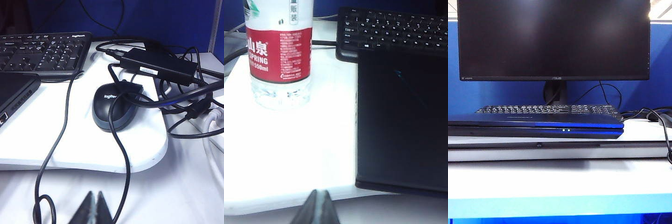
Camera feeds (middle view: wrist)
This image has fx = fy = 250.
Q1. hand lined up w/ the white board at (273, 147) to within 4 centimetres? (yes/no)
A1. No

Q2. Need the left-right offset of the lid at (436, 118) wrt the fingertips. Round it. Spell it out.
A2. Right: ten centimetres

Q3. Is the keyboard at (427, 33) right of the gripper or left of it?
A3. Right

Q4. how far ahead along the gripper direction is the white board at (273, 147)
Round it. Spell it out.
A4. Ten centimetres

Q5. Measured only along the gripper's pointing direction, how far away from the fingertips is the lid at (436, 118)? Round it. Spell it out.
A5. Fifteen centimetres

